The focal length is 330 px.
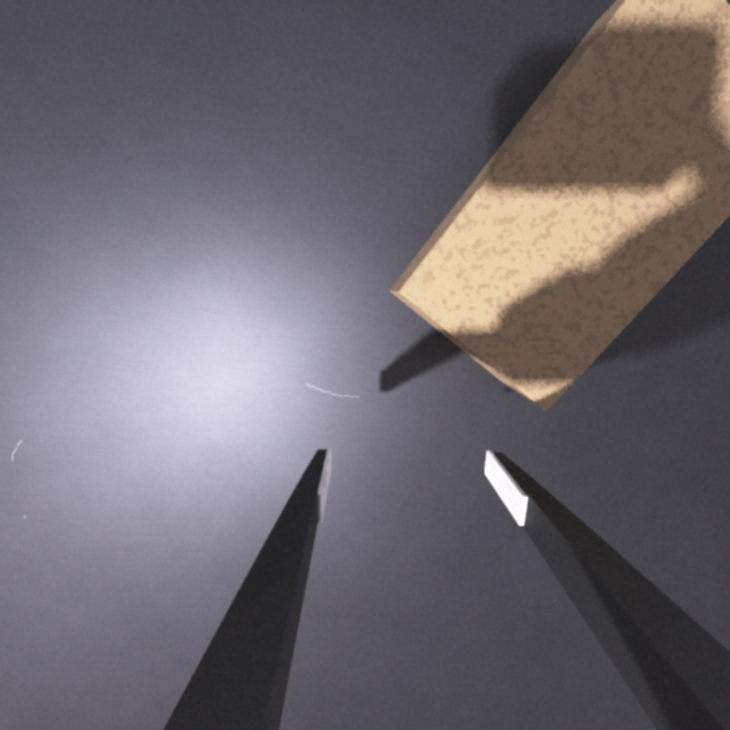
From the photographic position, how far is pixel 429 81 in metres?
0.16

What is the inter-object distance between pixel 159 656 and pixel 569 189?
1.230 ft

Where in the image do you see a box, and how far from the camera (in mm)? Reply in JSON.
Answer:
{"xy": [587, 200], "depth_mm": 135}

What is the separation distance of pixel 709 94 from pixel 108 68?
0.26 metres

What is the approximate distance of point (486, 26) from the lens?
0.15 m

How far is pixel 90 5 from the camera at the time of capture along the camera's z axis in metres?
0.15

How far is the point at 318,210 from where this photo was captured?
0.17m

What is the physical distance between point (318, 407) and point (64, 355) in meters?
0.14

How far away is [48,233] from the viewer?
0.556ft

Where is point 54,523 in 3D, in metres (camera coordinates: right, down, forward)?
(-0.196, 0.100, 0.208)

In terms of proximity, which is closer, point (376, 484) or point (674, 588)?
point (376, 484)

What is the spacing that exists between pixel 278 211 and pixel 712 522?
0.34 meters

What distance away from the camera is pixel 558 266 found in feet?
0.46

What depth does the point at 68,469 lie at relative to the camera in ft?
0.66

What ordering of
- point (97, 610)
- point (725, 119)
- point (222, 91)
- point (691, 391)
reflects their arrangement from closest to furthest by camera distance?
point (725, 119), point (222, 91), point (691, 391), point (97, 610)

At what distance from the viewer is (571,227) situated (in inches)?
5.41

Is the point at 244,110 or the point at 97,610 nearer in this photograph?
the point at 244,110

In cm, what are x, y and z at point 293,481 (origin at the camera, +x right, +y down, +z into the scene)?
(-4.5, 7.3, 20.7)
